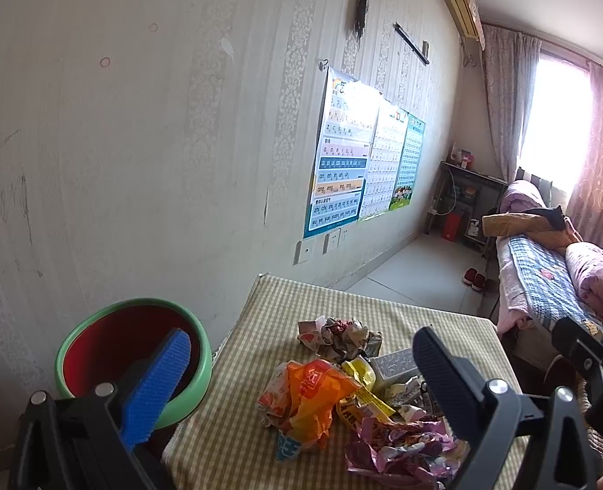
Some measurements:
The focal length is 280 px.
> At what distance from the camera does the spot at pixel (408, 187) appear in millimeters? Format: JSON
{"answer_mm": 1689}
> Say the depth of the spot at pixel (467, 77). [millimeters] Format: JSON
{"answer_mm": 2111}
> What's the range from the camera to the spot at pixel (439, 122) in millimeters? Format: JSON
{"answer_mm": 1852}
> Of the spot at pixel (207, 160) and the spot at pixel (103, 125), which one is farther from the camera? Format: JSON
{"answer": "spot at pixel (207, 160)"}
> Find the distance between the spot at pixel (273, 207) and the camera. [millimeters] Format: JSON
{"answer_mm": 784}
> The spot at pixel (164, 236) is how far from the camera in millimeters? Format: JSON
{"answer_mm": 543}
